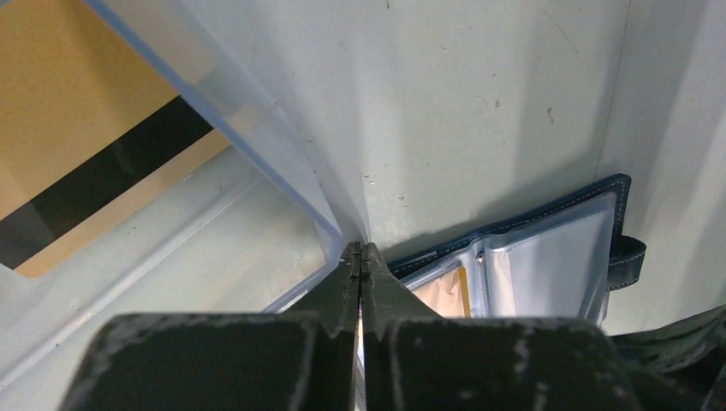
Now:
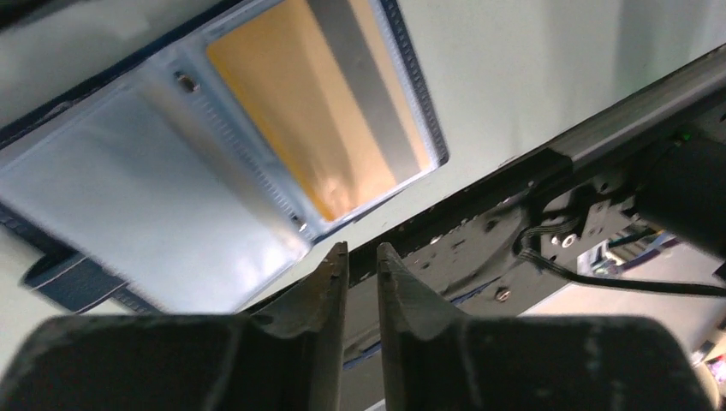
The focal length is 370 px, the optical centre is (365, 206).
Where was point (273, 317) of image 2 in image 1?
on the gripper
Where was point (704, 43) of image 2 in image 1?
out of view
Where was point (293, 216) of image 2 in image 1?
hidden
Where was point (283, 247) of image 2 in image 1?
hidden
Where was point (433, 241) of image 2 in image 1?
hidden
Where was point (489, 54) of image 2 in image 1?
[652, 274]
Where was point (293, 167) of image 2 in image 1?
hidden
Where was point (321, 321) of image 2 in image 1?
on the gripper
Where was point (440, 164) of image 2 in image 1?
hidden
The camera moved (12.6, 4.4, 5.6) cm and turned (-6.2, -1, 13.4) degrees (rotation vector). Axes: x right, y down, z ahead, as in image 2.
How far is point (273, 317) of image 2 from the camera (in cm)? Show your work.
Match in image 1: it moves with the camera, so can't triangulate
Depth by eye ≈ 7.7 cm
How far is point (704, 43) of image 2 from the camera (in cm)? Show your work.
Match in image 1: out of view, so can't triangulate
Depth by eye ≈ 21.4 cm
